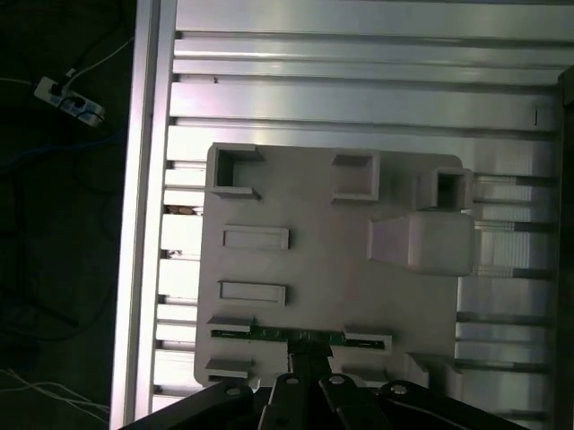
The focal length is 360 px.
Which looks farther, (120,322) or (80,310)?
(80,310)

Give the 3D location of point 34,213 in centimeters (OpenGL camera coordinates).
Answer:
(-82.7, 2.2, -115.9)

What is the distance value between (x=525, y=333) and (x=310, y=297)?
18.4 centimetres

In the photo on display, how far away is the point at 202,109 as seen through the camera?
0.318m

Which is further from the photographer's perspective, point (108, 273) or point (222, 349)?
point (108, 273)

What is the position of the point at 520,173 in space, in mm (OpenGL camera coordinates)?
(201, 40, -301)

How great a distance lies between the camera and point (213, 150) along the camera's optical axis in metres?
0.269

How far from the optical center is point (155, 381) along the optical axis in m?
0.311

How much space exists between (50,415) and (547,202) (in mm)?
1467

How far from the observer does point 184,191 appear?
0.316 meters

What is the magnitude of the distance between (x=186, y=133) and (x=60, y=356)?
1.180 metres

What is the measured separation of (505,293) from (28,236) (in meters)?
1.343

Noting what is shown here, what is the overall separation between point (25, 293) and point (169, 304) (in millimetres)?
1136

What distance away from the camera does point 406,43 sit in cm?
31.0

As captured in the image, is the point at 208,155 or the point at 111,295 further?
the point at 111,295

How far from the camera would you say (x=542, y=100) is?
30.2 cm

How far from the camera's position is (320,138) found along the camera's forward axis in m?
0.311

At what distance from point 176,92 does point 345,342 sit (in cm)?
26.0

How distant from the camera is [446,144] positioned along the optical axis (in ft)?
1.001

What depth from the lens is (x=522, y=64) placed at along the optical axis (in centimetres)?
30.4

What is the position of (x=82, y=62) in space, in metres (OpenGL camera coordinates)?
(-0.690, 0.537, -1.192)
